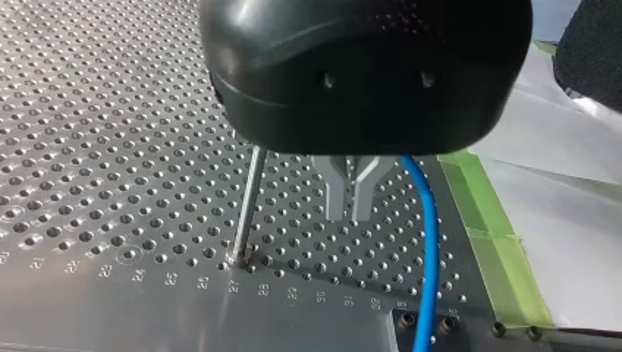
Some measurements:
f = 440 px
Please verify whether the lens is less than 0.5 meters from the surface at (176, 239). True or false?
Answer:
true
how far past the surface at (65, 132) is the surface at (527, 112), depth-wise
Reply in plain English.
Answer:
0.282 meters.
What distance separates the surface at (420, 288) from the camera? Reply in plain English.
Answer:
It's roughly 0.334 meters from the lens.
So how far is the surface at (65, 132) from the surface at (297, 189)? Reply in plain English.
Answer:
Around 0.193 meters.
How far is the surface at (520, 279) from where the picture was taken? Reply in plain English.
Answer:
The camera is 0.368 meters from the surface at (520, 279).
